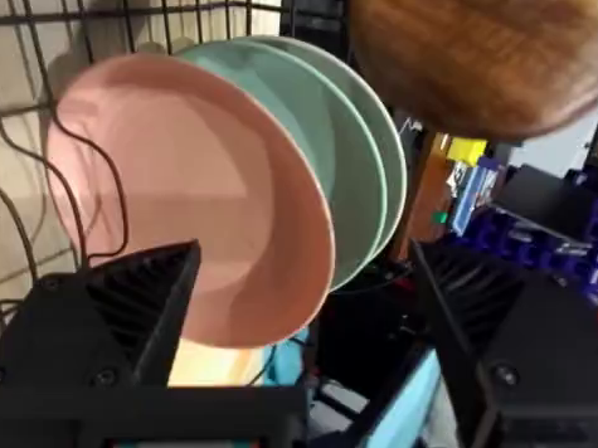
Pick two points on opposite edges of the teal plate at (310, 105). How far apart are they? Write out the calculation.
Real size ~ 13.9 cm
Edges: (238, 39), (375, 245)
Apparent size = sqrt((375 - 238)**2 + (245 - 39)**2) = 247 px
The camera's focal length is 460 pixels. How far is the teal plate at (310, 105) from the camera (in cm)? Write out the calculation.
Distance = focal length * real size / apparent size = 460 * 13.9 / 247 = 25.9 cm
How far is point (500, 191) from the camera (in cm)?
238.0
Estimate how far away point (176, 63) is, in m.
0.209
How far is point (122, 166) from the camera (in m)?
0.267
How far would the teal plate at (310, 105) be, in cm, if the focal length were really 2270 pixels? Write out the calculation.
Distance = focal length * real size / apparent size = 2270 * 13.9 / 247 = 127.7 cm
